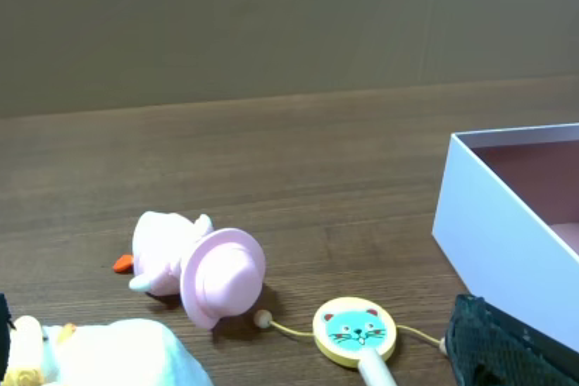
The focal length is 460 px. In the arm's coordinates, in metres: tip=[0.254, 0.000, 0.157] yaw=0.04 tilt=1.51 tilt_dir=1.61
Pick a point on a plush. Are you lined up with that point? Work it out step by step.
Plush: pixel (121, 364)
Spot straight below the gripper: below the picture
Error right in the picture ≈ -0.057 m
Error up in the picture ≈ 0.068 m
Picture right, in the arm's axes = (cos(yaw), sin(yaw)) = (cos(0.04), sin(0.04)) = (0.999, 0.040)
Picture up, in the arm's axes = (-sin(yaw), cos(yaw)) = (-0.040, 0.999)
Move = error right · picture right + error up · picture up = -0.057 · (0.999, 0.040) + 0.068 · (-0.040, 0.999) = (-0.060, 0.066) m
Goal = tip + move = (0.254, 0.000) + (-0.060, 0.066) = (0.194, 0.066) m
Length of the move = √((-0.060)² + 0.066²) = 0.089 m
Lined up (within 0.02 m)? 0.089 ≥ 0.02, so no
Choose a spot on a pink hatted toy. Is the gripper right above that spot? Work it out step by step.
Pink hatted toy: pixel (196, 261)
Spot straight below the gripper: below the picture
Error right in the picture ≈ -0.029 m
Error up in the picture ≈ 0.144 m
Picture right, in the arm's axes = (cos(yaw), sin(yaw)) = (cos(0.04), sin(0.04)) = (0.999, 0.040)
Picture up, in the arm's axes = (-sin(yaw), cos(yaw)) = (-0.040, 0.999)
Move = error right · picture right + error up · picture up = -0.029 · (0.999, 0.040) + 0.144 · (-0.040, 0.999) = (-0.035, 0.143) m
Goal = tip + move = (0.254, 0.000) + (-0.035, 0.143) = (0.219, 0.143) m
Length of the move = √((-0.035)² + 0.143²) = 0.147 m
Lined up (within 0.02 m)? 0.147 ≥ 0.02, so no
